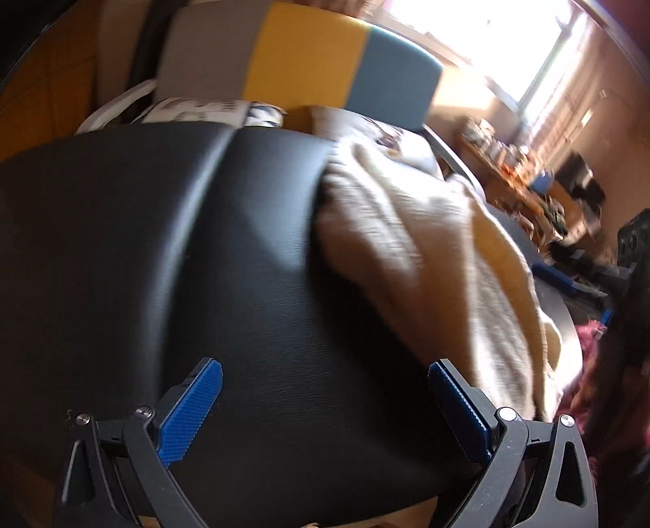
| depth of pixel x=196, y=387 (metres) | 0.082 |
| viewer distance to pixel x=181, y=280 (metres) | 0.196 |
| lens-to-pixel x=495, y=334 distance (metres) | 0.183 |
| sensor-to-pixel x=393, y=373 distance (metres) | 0.205 |
| pixel x=112, y=285 depth (from camera) (metres) | 0.167 |
